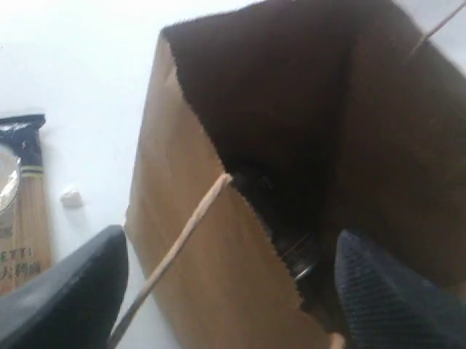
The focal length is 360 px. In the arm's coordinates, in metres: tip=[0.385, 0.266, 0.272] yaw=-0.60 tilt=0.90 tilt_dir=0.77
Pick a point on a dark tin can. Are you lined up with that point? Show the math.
Dark tin can: at (302, 257)
Where the gripper would land if it went straight down: (153, 326)
Offset right in the picture ≈ 0.016 m
Offset up in the picture ≈ -0.005 m (as if seen from straight overhead; perspective puts the point's pixel above the landing spot)
Picture right, in the arm's axes = (cos(yaw), sin(yaw)) = (cos(-0.60), sin(-0.60)) = (0.825, -0.565)
Picture up, in the arm's axes = (-sin(yaw), cos(yaw)) = (0.565, 0.825)
Move = offset right × picture right + offset up × picture up = 0.016 × (0.825, -0.565) + (-0.005) × (0.565, 0.825) = (0.010, -0.013) m
Goal = tip + move = (0.385, 0.266) + (0.010, -0.013) = (0.395, 0.253) m
Length of the move = √(0.010² + (-0.013)²) = 0.016 m
Lined up (within 0.02 m)? 0.016 < 0.02, so yes
